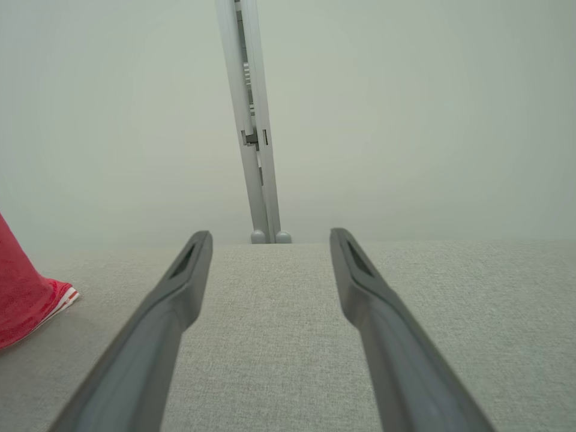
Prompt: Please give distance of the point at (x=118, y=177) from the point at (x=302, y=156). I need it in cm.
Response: 51.0 cm

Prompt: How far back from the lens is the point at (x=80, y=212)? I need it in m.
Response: 0.842 m

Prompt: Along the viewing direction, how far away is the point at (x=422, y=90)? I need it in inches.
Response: 24.4 in

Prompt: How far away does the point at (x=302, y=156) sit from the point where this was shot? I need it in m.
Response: 0.700 m

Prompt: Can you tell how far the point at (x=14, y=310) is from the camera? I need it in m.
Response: 0.299 m

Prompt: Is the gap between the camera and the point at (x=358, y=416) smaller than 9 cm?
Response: No

